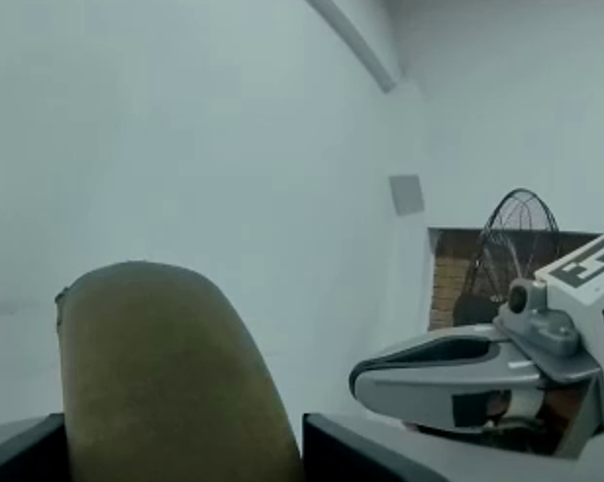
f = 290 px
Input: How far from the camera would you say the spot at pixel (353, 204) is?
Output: ~1147 millimeters
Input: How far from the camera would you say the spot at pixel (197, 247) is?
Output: ~532 millimeters
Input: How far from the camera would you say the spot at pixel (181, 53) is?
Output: ~508 millimeters
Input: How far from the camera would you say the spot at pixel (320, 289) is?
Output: ~942 millimeters
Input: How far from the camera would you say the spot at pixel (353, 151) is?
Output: ~1157 millimeters
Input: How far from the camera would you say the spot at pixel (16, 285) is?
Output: ~261 millimeters
